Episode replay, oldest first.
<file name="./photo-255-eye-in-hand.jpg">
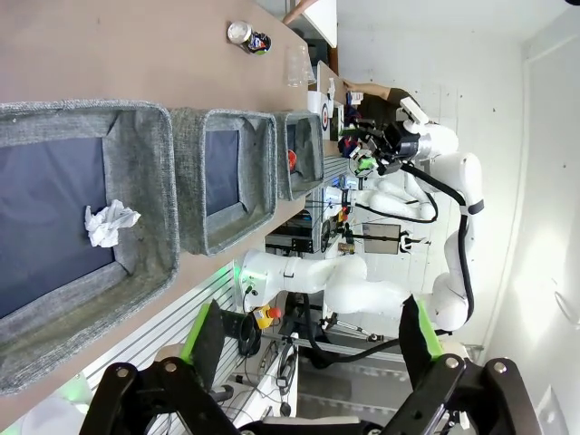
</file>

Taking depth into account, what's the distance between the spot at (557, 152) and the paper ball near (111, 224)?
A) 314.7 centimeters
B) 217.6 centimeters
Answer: A
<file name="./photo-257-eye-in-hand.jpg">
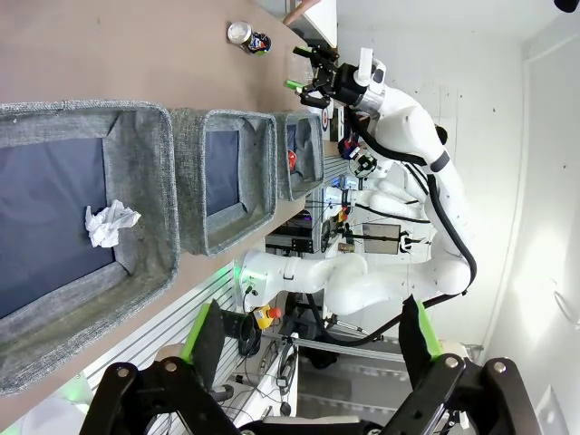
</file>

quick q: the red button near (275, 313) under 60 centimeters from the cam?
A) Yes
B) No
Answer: B
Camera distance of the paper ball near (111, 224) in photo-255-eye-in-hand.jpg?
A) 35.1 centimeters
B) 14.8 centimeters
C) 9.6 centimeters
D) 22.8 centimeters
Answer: A
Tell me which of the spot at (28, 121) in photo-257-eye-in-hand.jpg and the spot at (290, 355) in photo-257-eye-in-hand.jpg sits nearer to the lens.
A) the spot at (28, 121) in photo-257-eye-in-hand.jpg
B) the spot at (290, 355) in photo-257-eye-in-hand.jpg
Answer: A
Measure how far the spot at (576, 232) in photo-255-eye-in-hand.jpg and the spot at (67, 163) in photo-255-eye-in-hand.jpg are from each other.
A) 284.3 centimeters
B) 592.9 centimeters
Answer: A
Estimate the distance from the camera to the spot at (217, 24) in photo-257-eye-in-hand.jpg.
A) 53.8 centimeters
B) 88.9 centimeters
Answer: A
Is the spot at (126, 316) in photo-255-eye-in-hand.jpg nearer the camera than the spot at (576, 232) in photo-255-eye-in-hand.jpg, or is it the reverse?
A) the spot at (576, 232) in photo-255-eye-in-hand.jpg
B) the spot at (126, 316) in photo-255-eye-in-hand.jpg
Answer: B
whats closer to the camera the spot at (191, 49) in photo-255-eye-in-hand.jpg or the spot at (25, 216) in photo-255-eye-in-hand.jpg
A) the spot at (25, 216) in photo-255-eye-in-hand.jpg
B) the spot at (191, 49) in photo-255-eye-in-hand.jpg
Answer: A
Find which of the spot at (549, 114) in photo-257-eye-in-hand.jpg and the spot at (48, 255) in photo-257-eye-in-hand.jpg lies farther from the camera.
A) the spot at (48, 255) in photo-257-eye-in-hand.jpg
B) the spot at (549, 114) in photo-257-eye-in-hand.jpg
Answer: B
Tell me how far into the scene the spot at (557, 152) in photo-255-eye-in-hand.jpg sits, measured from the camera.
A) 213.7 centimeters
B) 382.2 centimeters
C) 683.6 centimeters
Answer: A
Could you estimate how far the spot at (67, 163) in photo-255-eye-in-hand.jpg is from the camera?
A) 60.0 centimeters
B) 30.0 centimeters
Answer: B
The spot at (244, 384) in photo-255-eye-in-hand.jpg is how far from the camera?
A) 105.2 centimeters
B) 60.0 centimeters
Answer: A
